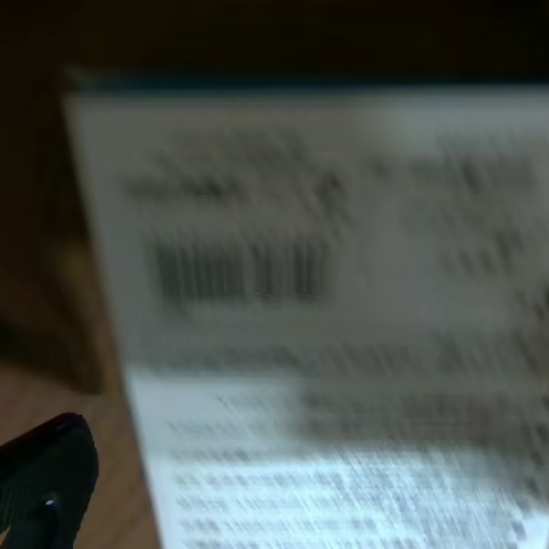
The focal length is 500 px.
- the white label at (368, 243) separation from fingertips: 4.7 centimeters.
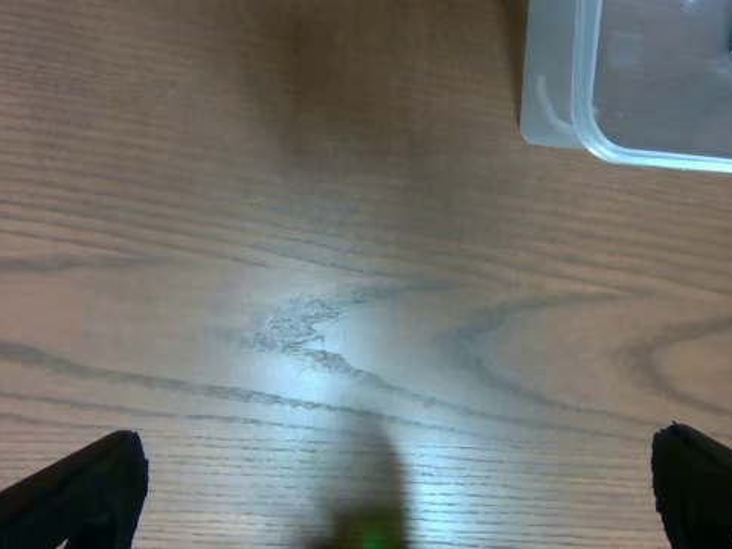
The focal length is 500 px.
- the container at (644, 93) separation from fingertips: 24.7 centimeters.
